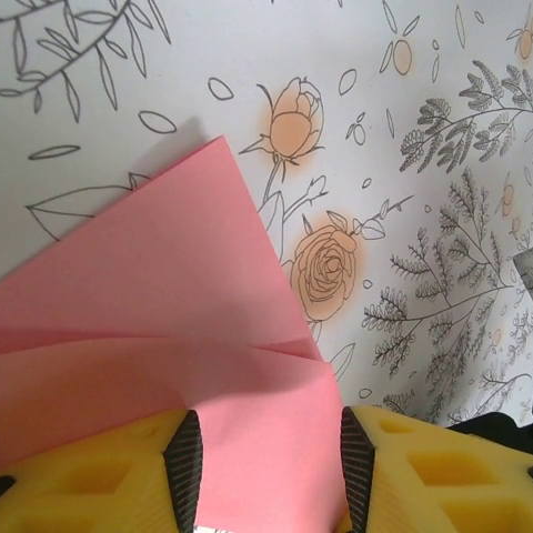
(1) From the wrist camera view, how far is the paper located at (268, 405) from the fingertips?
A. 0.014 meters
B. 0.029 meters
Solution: A
